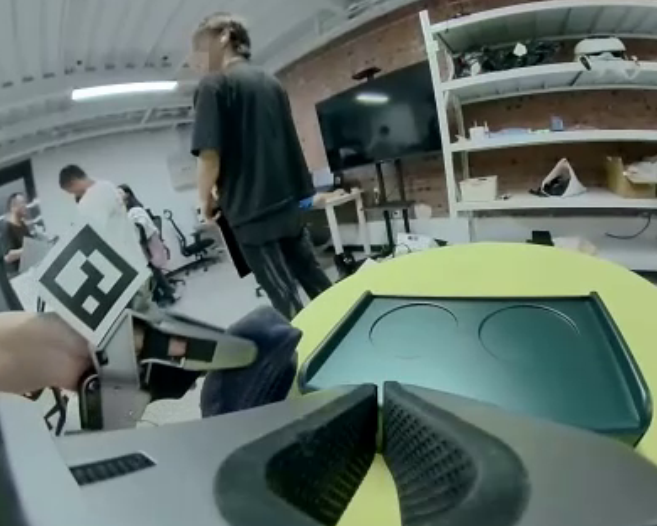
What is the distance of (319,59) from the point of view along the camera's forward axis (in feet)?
8.540

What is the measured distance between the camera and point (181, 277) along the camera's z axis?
4.451m

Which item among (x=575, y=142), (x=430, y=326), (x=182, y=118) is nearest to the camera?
(x=430, y=326)

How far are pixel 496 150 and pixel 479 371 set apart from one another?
2420mm

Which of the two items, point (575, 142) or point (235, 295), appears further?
point (235, 295)

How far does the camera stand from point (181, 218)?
4.582 metres

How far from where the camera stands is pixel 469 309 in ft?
0.723

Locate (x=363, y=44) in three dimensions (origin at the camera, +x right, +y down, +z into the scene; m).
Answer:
(0.267, -2.343, 2.216)

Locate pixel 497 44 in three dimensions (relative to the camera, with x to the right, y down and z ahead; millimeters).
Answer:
(1303, -1843, 1400)

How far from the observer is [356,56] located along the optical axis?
2.315 metres

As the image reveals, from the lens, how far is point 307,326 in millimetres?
431

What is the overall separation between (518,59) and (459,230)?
1578 millimetres

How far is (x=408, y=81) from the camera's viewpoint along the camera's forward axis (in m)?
1.720

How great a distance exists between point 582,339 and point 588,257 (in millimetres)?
386

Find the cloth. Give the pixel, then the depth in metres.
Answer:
(270, 370), 0.256 metres

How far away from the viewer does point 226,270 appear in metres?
4.043

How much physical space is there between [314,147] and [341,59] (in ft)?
3.609

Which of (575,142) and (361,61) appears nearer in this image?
(575,142)
